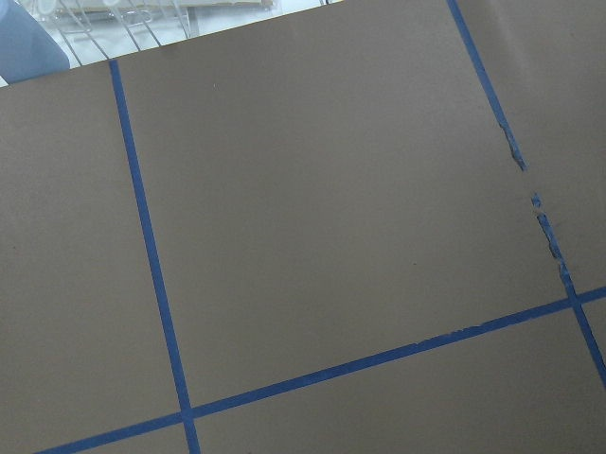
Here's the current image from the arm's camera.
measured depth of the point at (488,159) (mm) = 479
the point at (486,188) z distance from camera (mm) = 472
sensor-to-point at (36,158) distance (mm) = 482
